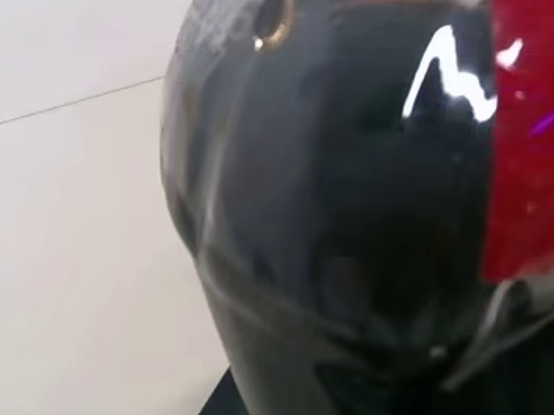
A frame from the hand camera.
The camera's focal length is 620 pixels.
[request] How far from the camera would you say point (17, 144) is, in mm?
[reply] 248 millimetres.
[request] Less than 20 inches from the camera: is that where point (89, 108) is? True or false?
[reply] True.
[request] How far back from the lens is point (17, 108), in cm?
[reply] 27 centimetres.
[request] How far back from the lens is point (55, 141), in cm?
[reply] 25 centimetres.
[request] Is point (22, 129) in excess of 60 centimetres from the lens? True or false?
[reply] False.
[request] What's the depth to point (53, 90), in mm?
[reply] 281 millimetres.
